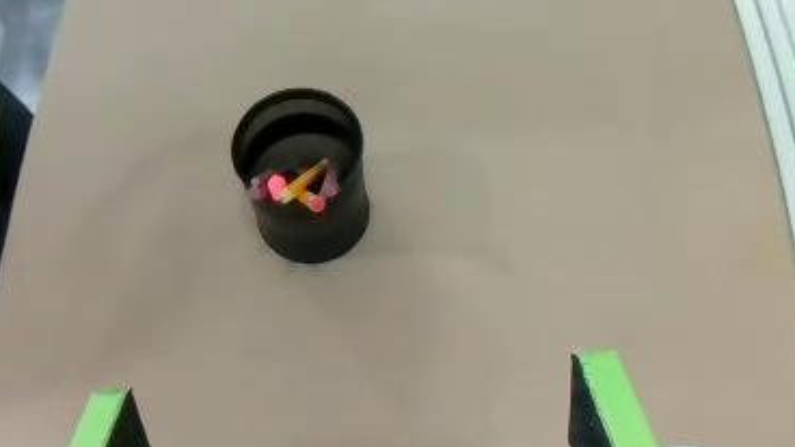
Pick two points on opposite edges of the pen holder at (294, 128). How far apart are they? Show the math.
True size ≈ 11.9 cm
Opposite edges: (291, 89), (307, 261)
Size in the image = √((307 - 291)² + (261 - 89)²) = 173 px
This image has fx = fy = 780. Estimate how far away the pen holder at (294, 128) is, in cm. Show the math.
Distance = focal length · true size / size in the image = 780 · 11.9 / 173 = 53.7 cm
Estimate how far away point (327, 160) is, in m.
0.515
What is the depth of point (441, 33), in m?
0.633
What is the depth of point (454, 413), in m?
0.495
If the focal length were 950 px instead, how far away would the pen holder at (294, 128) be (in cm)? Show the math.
Distance = focal length · true size / size in the image = 950 · 11.9 / 173 = 65.3 cm
